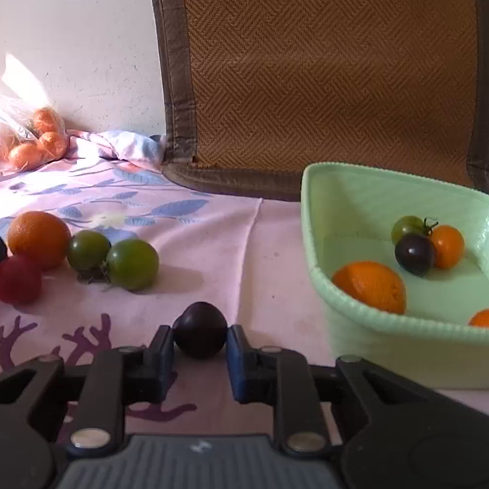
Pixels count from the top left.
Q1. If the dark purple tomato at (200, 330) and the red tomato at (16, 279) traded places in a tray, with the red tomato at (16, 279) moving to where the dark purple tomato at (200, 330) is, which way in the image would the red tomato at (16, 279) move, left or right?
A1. right

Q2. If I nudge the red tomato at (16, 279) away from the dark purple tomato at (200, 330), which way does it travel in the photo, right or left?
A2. left

